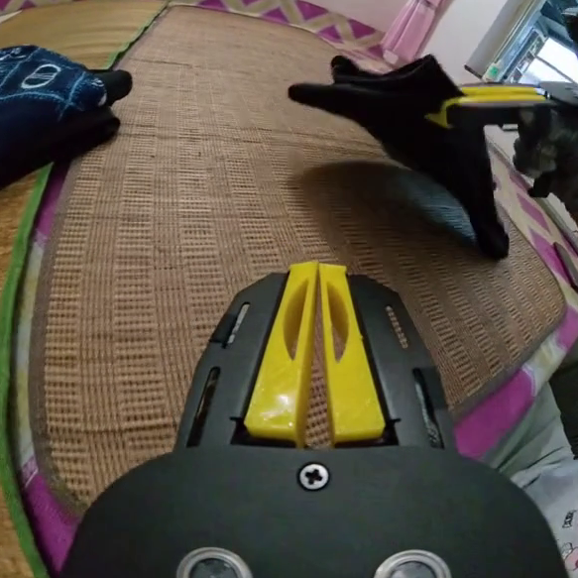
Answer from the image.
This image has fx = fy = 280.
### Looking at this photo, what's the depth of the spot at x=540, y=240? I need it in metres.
0.651 m

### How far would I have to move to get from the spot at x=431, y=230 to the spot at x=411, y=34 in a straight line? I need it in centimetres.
196.3 cm

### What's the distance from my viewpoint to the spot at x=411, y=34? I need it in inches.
50.8 in

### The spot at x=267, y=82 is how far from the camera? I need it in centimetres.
55.7 cm

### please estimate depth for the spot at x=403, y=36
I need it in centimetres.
131.7 cm

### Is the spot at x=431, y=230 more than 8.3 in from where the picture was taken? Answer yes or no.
yes

